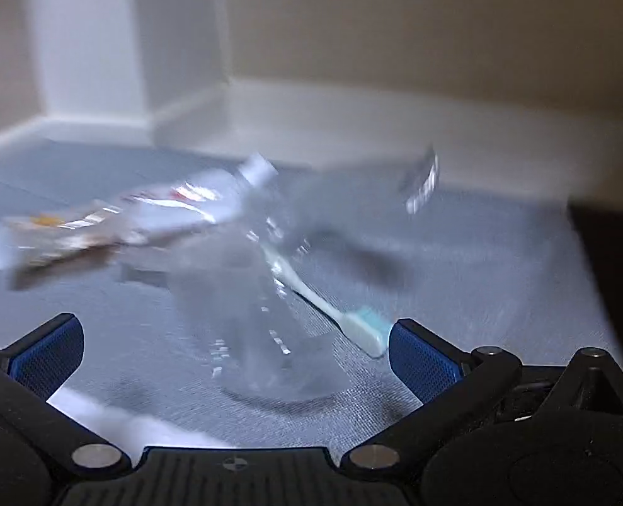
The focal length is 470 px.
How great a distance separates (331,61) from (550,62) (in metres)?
0.227

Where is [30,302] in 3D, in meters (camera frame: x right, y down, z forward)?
(-0.164, 0.033, 0.243)

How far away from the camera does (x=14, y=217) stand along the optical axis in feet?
1.032

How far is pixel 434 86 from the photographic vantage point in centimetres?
43.8

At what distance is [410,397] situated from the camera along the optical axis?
0.194 metres

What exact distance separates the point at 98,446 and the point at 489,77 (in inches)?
17.86

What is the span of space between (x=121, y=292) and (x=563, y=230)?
11.04 inches

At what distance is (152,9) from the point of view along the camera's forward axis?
37.3cm

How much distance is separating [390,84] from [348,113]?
5.3 cm

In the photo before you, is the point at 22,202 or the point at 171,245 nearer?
the point at 171,245

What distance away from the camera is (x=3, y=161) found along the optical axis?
391mm

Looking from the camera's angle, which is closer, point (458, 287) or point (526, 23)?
point (458, 287)

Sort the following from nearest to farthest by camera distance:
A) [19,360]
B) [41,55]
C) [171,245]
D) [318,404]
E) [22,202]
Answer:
[19,360] → [318,404] → [171,245] → [22,202] → [41,55]

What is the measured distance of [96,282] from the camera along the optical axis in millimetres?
261

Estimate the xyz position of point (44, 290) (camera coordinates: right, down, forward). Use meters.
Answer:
(-0.160, 0.026, 0.253)

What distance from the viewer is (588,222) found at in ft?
1.017

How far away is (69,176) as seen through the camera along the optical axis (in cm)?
37.0

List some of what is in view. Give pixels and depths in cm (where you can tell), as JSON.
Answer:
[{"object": "grey mat", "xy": [524, 241], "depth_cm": 28.2}, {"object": "clear plastic cup", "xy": [273, 335]}, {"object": "toothbrush", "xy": [341, 316], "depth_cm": 23.6}, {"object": "toothpaste tube", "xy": [140, 221]}]
